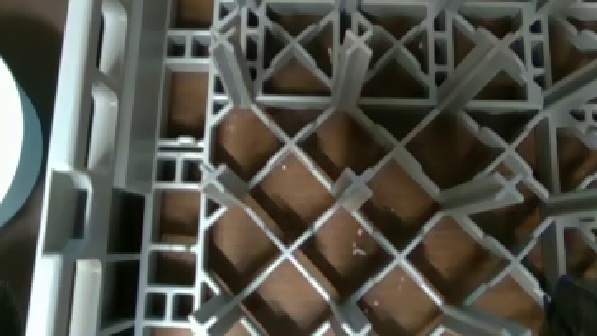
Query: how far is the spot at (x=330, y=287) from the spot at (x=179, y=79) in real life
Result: 13.8 cm
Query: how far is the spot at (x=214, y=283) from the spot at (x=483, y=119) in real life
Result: 16.1 cm
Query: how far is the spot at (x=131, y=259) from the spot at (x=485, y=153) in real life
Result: 18.6 cm
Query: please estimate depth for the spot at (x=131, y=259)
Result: 26.1 cm
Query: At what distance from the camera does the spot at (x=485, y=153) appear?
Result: 28.1 cm
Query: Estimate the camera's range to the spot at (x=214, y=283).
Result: 26.5 cm
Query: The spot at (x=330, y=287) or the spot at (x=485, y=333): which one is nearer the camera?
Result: The spot at (x=485, y=333)
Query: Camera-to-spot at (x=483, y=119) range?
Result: 28.2 cm
